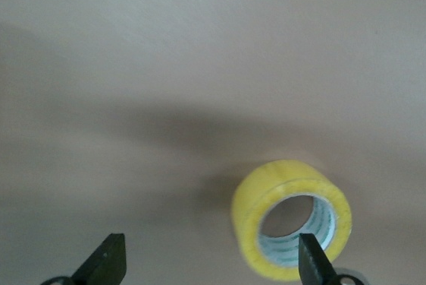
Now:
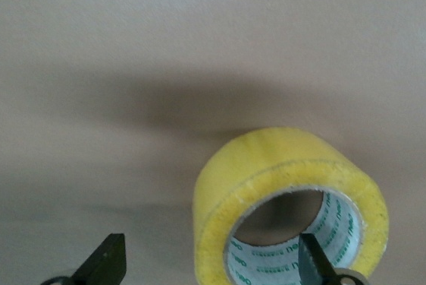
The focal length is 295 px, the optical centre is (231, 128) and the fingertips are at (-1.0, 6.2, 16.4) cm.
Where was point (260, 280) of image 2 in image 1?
[276, 255]
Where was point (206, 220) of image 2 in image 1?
[247, 213]
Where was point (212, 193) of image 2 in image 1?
[249, 198]
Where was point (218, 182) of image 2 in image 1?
[252, 192]
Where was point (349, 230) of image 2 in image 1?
[328, 222]
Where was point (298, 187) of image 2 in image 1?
[298, 193]
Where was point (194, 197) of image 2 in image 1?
[234, 203]
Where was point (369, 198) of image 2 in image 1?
[339, 201]
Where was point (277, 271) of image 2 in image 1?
[286, 251]
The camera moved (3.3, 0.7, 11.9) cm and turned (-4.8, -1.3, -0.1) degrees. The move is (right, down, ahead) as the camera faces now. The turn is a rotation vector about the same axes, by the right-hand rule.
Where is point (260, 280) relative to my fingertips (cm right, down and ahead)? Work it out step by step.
Same point in image 1: (276, 255)
Lens distortion: small
Without the rotation = (276, 255) rotated by (4.8, 1.3, 0.1) degrees = (281, 227)
Parallax in y = 227 - 280 = -53 px
Pixels from centre = 227 - 128 = 99 px
Depth = (focal length * move down - pixels from centre * move ahead) / parallax = (295 * 0.7 - 99 * 11.9) / (-53) = (206.5 - 1178.1) / (-53) = -971.6 / (-53) = 18.3 cm
Right of the camera = (x - centre x) * depth / focal length = (260 - 231) * 18.3 / 295 = 1.8 cm
Down from the camera = (y - centre y) * depth / focal length = (280 - 128) * 18.3 / 295 = 9.4 cm
From the fingertips = (right, down, depth) - fingertips = (1.8, 9.4, 18.3) - (-1.0, 6.2, 16.4) = (2.8, 3.2, 1.9) cm
Between the fingers? no
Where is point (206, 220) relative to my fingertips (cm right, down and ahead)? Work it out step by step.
Same point in image 1: (247, 213)
Lens distortion: small
Without the rotation = (247, 213) rotated by (4.8, 1.3, 0.1) degrees = (253, 187)
Parallax in x = 253 - 206 = 47 px
Pixels from centre = 253 - 231 = 22 px
Depth = (focal length * move right - pixels from centre * move ahead) / parallax = (295 * 3.3 - 22 * 11.9) / 47 = (973.5 - 261.8) / 47 = 711.7 / 47 = 15.1 cm
Right of the camera = (x - centre x) * depth / focal length = (206 - 231) * 15.1 / 295 = -1.3 cm
Down from the camera = (y - centre y) * depth / focal length = (220 - 128) * 15.1 / 295 = 4.7 cm
From the fingertips = (right, down, depth) - fingertips = (-1.3, 4.7, 15.1) - (-1.0, 6.2, 16.4) = (-0.3, -1.5, -1.3) cm
Between the fingers? maybe
